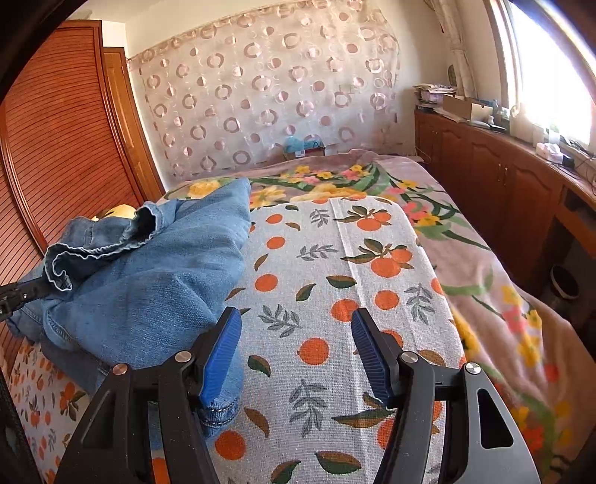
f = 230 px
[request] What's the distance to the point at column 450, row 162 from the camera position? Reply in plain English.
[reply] 1236 millimetres or so.
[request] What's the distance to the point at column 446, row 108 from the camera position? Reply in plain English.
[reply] 1099 millimetres or so.
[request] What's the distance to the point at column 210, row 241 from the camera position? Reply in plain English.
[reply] 178 millimetres or so.
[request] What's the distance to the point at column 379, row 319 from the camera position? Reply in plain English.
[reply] 146 millimetres or so.
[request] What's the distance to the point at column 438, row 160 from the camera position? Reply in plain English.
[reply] 1386 millimetres or so.
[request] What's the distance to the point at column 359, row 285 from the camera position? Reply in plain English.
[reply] 172 millimetres or so.
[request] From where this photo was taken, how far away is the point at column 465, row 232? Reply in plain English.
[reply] Estimated at 611 millimetres.
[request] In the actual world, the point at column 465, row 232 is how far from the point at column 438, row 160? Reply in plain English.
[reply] That's roughly 1115 millimetres.
